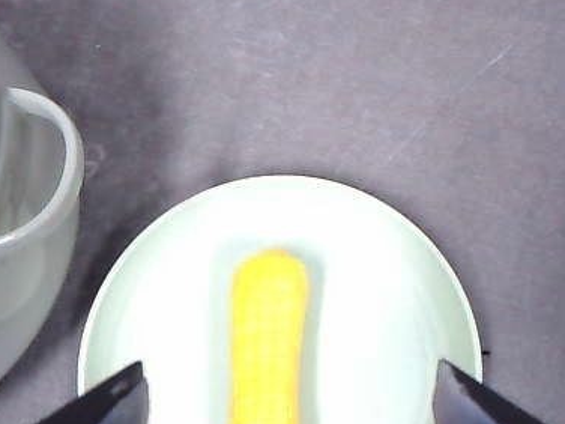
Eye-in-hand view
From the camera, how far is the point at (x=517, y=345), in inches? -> About 14.0 in.
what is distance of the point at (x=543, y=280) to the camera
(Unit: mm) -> About 367 mm.
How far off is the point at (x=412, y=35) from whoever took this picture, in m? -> About 0.428 m.
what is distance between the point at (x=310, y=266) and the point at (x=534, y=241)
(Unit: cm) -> About 12.6 cm.
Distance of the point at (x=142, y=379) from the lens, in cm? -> About 12.0 cm.
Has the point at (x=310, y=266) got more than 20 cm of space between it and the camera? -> Yes.
